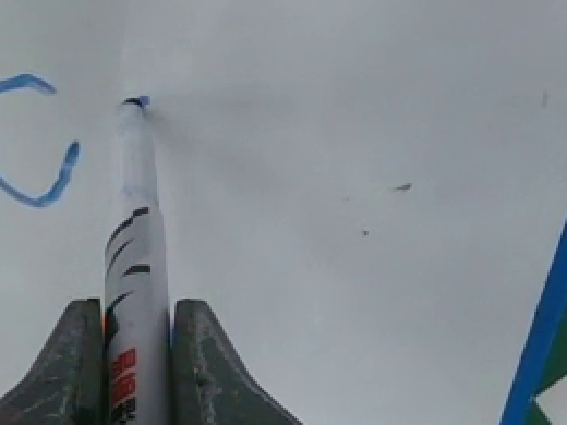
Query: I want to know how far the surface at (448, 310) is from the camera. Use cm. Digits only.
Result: 21.8
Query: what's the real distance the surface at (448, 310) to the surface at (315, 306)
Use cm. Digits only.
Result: 3.0
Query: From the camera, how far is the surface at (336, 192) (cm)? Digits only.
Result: 19.3
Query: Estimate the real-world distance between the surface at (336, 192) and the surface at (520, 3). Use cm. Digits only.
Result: 5.2
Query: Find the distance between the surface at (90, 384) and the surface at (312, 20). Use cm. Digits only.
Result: 8.6
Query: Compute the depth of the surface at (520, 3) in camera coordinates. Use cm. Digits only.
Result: 16.4
